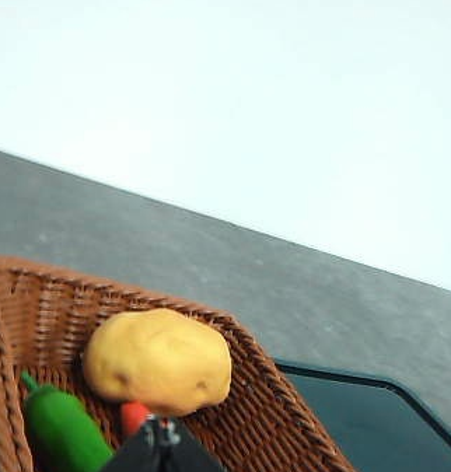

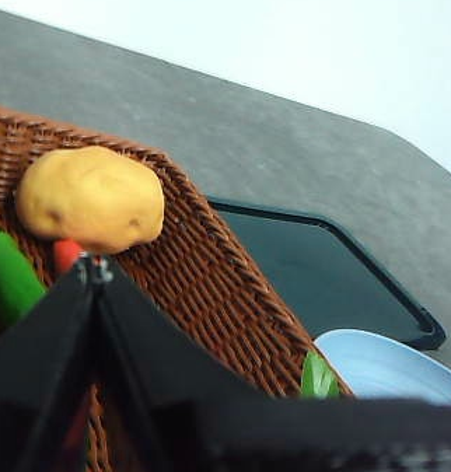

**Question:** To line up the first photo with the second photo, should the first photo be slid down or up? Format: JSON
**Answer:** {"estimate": "up"}

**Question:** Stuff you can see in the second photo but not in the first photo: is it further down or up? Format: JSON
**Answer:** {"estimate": "down"}

